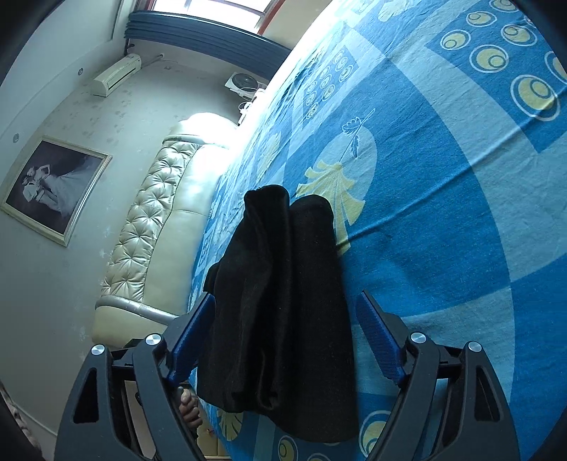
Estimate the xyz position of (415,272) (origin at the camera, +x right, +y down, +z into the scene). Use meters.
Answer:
(0.068, 0.018, 0.100)

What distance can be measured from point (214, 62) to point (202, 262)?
9.113 ft

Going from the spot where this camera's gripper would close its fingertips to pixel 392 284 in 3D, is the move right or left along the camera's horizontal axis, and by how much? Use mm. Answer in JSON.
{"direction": "right", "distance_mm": 59}

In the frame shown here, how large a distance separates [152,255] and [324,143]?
116.0 cm

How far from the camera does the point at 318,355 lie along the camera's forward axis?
118 mm

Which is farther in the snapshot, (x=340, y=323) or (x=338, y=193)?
(x=338, y=193)

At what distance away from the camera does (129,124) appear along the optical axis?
1.48 metres

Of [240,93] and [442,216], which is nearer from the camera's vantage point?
[442,216]

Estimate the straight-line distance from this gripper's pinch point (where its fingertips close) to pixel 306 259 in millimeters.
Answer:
35

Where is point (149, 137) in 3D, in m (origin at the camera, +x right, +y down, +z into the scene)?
(-1.276, -0.934, 1.568)

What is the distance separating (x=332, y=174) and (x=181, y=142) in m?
1.64

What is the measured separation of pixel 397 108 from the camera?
0.14 meters

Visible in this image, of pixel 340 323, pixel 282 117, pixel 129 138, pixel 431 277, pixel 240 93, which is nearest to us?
pixel 431 277

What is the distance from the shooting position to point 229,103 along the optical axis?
7.081 ft

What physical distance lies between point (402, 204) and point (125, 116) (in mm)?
2491

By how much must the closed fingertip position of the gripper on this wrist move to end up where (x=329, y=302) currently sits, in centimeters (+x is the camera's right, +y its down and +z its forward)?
(2.6, 0.5, 0.4)

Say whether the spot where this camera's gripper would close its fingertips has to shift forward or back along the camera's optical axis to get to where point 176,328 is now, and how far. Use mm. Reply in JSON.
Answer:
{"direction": "back", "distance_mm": 49}

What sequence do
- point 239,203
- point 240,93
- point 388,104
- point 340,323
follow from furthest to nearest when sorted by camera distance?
point 240,93 → point 239,203 → point 388,104 → point 340,323

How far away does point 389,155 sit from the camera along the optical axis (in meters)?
0.14

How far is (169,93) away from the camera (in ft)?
6.02

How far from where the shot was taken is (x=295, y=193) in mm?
265

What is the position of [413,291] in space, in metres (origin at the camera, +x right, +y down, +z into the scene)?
(0.066, 0.028, 0.098)

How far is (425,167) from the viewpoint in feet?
0.36

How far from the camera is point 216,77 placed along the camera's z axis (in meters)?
2.27

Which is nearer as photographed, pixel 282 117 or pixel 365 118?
pixel 365 118

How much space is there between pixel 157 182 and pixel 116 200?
43.4 centimetres

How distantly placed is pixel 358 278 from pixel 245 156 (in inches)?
30.86
